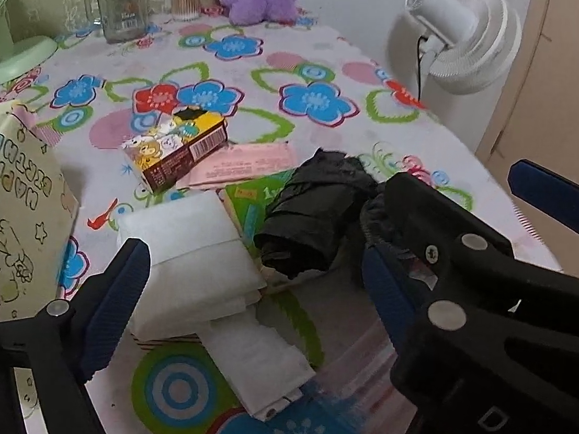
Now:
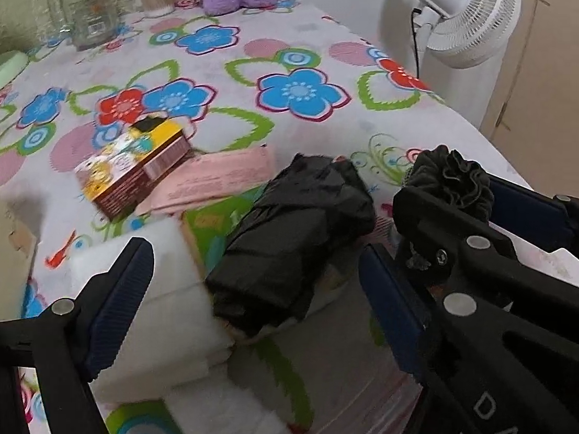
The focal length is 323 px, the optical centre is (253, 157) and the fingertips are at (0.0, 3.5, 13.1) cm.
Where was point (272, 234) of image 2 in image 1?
[308, 201]
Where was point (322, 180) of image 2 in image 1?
[340, 167]
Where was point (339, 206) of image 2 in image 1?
[356, 183]
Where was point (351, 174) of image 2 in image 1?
[360, 167]
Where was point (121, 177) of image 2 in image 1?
[169, 154]
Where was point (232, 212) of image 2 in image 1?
[264, 188]
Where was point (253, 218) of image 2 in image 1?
[290, 191]
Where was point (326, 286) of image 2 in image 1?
[339, 249]
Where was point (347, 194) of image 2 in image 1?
[360, 176]
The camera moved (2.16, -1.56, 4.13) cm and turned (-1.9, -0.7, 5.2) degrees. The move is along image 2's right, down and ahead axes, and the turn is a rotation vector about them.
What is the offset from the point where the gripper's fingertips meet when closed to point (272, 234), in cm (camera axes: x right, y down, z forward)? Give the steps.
Match in image 1: (308, 201)
Lens distortion: small
Corrected for the turn = (308, 201) rotated by (1.9, 0.7, -5.2) degrees = (315, 185)
Parallax in y = 185 − 234 = -49 px
Pixels from centre = 185 − 157 = 28 px
Depth = (focal length × move down − pixels from centre × move ahead) / parallax = (323 × (-1.56) − 28 × 4.13) / (-49) = (-503.88 − 115.64) / (-49) = -619.52 / (-49) = 12.6 cm
Right of the camera = (x − centre x) × depth / focal length = (272 − 253) × 12.6 / 323 = 0.7 cm
Down from the camera = (y − centre y) × depth / focal length = (234 − 157) × 12.6 / 323 = 3.0 cm
From the fingertips = (right, down, depth) − fingertips = (0.7, 3.0, 12.6) − (0.0, 3.5, 13.1) = (0.7, -0.5, -0.5) cm
Would the fingertips close on that exact spot? yes
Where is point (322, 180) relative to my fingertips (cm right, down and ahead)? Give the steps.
Match in image 1: (340, 167)
Lens distortion: small
Corrected for the turn = (340, 167) rotated by (1.9, 0.7, -5.2) degrees = (344, 148)
Parallax in y = 148 − 180 = -32 px
Pixels from centre = 148 − 157 = -9 px
Depth = (focal length × move down − pixels from centre × move ahead) / parallax = (323 × (-1.56) − (-9) × 4.13) / (-32) = (-503.88 − (-37.17)) / (-32) = -466.71 / (-32) = 14.6 cm
Right of the camera = (x − centre x) × depth / focal length = (322 − 253) × 14.6 / 323 = 3.1 cm
Down from the camera = (y − centre y) × depth / focal length = (180 − 157) × 14.6 / 323 = 1.0 cm
From the fingertips = (right, down, depth) − fingertips = (3.1, 1.0, 14.6) − (0.0, 3.5, 13.1) = (3.1, -2.5, 1.5) cm
Would the fingertips close on that exact spot? no
